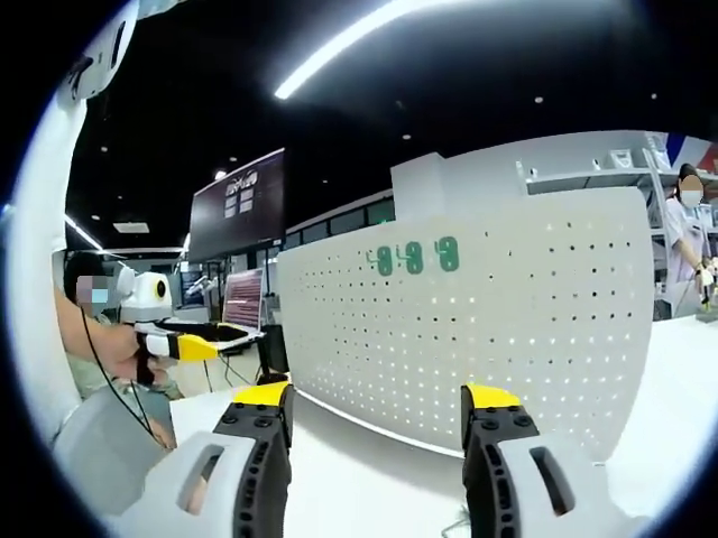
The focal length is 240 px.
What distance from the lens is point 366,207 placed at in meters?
4.120

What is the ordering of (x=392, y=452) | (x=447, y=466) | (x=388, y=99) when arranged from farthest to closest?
1. (x=388, y=99)
2. (x=392, y=452)
3. (x=447, y=466)

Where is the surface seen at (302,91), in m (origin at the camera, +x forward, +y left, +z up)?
(1.655, 0.657, 1.739)

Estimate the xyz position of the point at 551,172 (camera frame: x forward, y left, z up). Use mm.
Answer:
(1916, -2017, 1177)

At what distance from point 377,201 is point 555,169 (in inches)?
112.66

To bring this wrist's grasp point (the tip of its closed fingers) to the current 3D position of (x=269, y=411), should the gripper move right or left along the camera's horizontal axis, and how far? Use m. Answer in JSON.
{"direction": "left", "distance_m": 0.049}

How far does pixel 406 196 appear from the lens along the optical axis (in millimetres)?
2948

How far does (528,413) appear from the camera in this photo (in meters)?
0.216

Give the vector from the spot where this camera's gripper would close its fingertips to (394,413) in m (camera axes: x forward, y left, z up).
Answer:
(0.229, -0.026, -0.178)

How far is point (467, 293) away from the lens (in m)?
0.275

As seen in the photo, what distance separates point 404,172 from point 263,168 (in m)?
2.585

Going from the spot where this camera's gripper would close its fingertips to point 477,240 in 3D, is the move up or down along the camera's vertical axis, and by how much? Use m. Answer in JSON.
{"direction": "up", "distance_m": 0.098}

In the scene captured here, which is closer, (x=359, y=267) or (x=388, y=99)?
(x=359, y=267)

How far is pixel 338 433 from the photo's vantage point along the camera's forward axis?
379 millimetres

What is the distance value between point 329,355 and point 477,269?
1.088 ft

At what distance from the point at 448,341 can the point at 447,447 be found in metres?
0.188

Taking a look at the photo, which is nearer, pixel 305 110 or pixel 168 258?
pixel 305 110

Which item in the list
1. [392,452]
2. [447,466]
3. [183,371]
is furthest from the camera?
[183,371]

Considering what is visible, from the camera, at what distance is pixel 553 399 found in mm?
197

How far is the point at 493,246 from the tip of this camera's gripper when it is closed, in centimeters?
20.1

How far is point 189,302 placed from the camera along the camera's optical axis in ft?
12.576

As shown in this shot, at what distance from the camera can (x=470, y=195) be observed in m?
2.607

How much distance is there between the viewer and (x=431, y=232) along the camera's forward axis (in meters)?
0.302

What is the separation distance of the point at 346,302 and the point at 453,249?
0.213 metres

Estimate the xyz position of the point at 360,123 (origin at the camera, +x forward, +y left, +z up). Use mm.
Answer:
(2245, 129, 1695)

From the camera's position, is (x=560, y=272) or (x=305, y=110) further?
(x=305, y=110)

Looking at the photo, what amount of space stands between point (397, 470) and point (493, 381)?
0.196m
